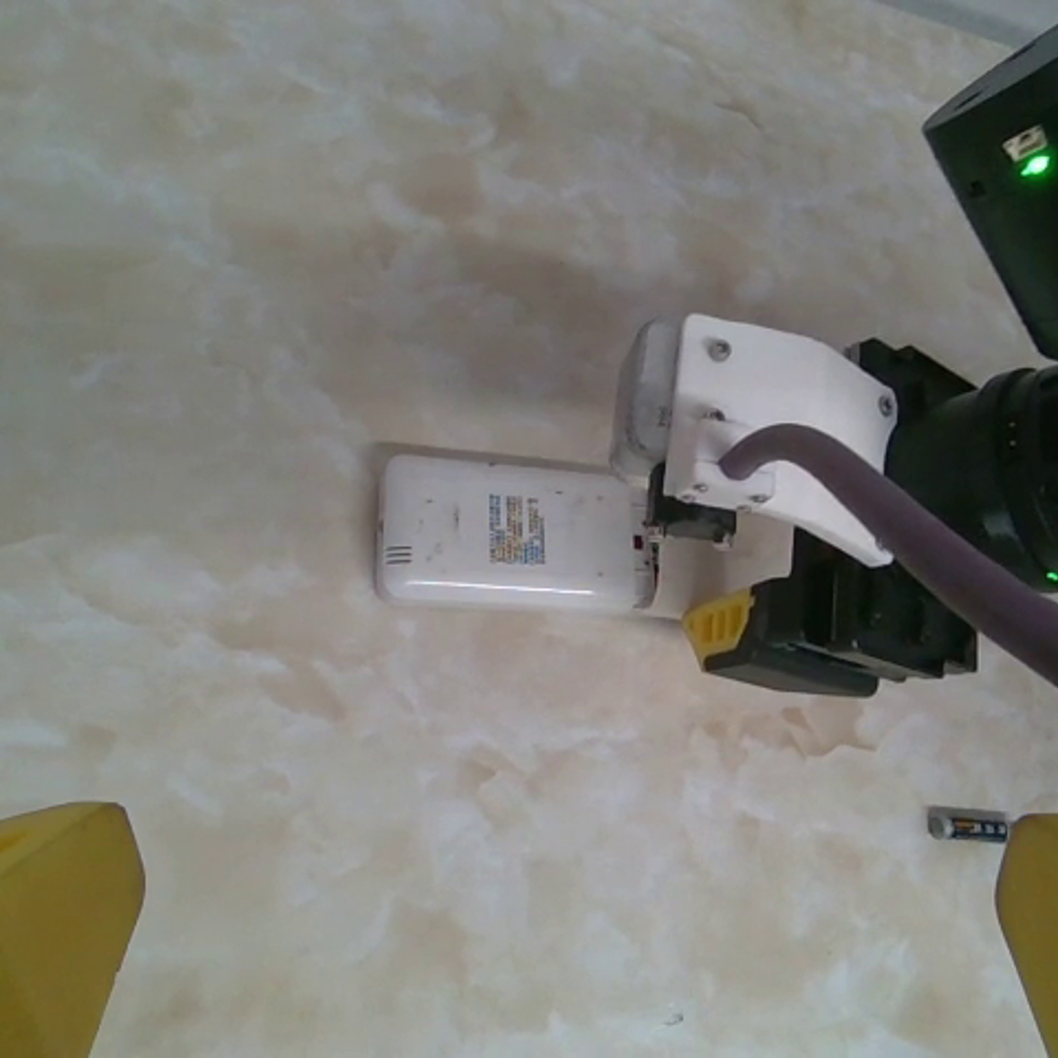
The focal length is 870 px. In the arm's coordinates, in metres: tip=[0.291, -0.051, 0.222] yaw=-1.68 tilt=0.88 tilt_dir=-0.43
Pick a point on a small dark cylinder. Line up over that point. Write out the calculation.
Small dark cylinder: pixel (968, 825)
Where the gripper would land: (331, 856)
Gap right in the picture: about 0.254 m
Gap up in the picture: about 0.014 m
Picture right, in the arm's axes = (cos(yaw), sin(yaw)) = (cos(-1.68), sin(-1.68)) = (-0.109, -0.994)
Picture up, in the arm's axes = (-sin(yaw), cos(yaw)) = (0.994, -0.109)
Move = gap right * picture right + gap up * picture up = 0.254 * (-0.109, -0.994) + 0.014 * (0.994, -0.109) = (-0.014, -0.254) m
Goal = tip + move = (0.291, -0.051) + (-0.014, -0.254) = (0.277, -0.305) m
Distance to move = sqrt((-0.014)^2 + (-0.254)^2) = 0.254 m
Lined up already (within 0.02 m)? 0.254 >= 0.02, so no
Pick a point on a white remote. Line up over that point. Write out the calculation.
White remote: pixel (512, 556)
Where the gripper would land: (331, 856)
Gap right in the picture: about 0.051 m
Gap up in the picture: about 0.101 m
Picture right, in the arm's axes = (cos(yaw), sin(yaw)) = (cos(-1.68), sin(-1.68)) = (-0.109, -0.994)
Picture up, in the arm's axes = (-sin(yaw), cos(yaw)) = (0.994, -0.109)
Move = gap right * picture right + gap up * picture up = 0.051 * (-0.109, -0.994) + 0.101 * (0.994, -0.109) = (0.095, -0.062) m
Goal = tip + move = (0.291, -0.051) + (0.095, -0.062) = (0.386, -0.113) m
Distance to move = sqrt(0.095^2 + (-0.062)^2) = 0.113 m
Lined up already (within 0.02 m)? 0.113 >= 0.02, so no
